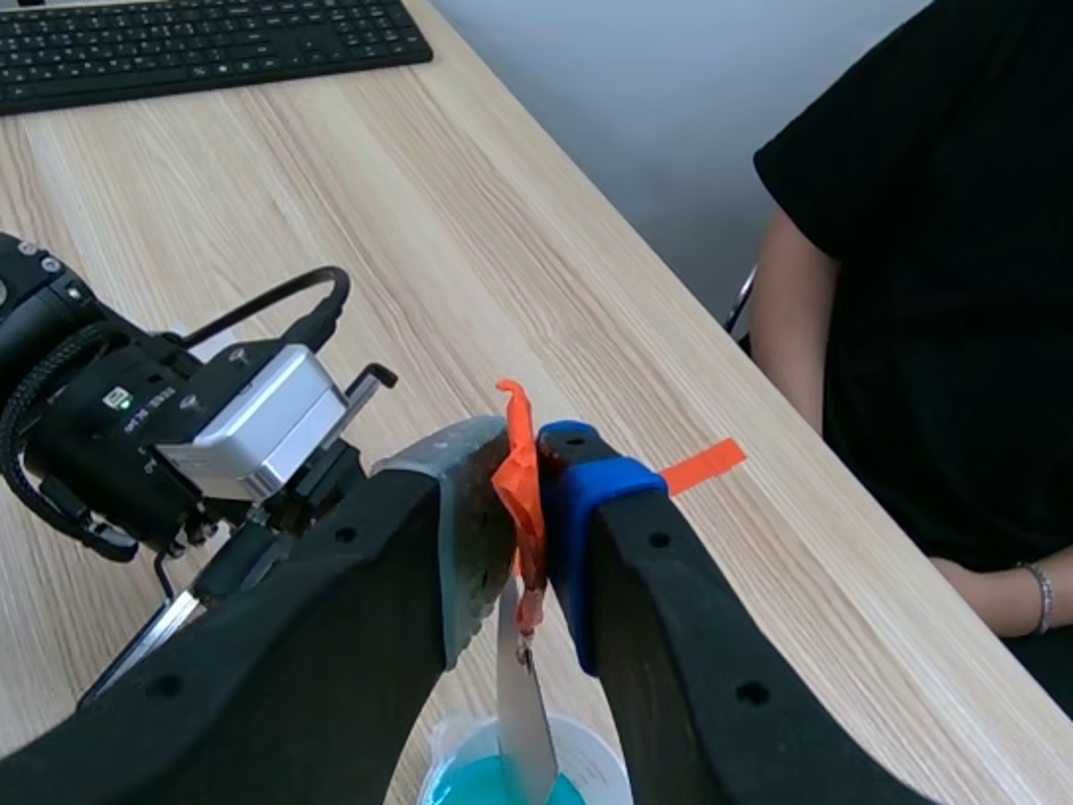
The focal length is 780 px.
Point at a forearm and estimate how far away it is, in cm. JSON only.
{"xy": [791, 308], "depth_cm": 74.2}
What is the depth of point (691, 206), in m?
1.006
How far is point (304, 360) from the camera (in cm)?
22.3
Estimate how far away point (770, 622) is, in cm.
47.5
